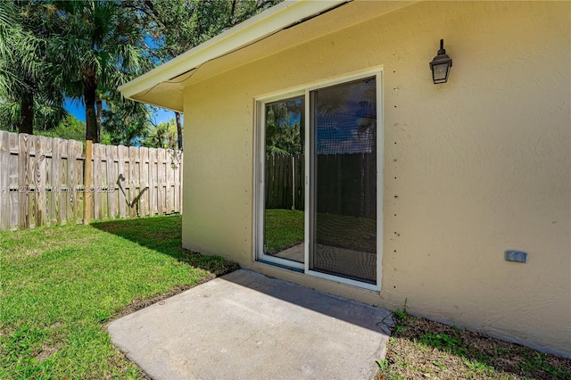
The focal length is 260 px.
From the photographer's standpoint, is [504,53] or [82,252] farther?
[82,252]

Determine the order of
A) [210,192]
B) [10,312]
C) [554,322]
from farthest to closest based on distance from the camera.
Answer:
[210,192], [10,312], [554,322]

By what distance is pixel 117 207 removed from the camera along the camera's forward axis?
686cm

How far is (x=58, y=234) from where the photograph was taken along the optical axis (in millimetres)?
5102

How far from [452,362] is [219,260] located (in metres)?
2.86

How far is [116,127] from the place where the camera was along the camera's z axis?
55.8ft

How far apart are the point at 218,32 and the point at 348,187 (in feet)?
29.9

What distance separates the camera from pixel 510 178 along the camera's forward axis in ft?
6.58

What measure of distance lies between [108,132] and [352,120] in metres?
19.8

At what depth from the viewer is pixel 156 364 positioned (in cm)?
177

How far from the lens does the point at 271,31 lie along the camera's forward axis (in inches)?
99.4

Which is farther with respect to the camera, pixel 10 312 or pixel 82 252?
pixel 82 252

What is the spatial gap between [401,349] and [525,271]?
3.54 feet

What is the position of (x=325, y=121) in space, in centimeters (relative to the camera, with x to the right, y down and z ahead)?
(44, -76, 294)

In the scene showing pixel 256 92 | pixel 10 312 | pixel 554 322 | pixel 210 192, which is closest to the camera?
pixel 554 322

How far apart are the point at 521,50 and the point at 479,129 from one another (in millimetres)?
616

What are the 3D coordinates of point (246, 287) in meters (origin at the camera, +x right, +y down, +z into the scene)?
(-0.44, 1.11, 3.00)

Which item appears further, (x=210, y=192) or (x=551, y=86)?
(x=210, y=192)

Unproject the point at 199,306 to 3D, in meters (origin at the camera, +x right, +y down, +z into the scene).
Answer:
(-0.83, 1.12, 2.54)

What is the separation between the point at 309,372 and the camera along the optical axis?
170 cm

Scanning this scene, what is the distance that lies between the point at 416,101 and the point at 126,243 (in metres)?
4.82

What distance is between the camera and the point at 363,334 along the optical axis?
6.85 feet

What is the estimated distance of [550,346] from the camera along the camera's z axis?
6.19 feet
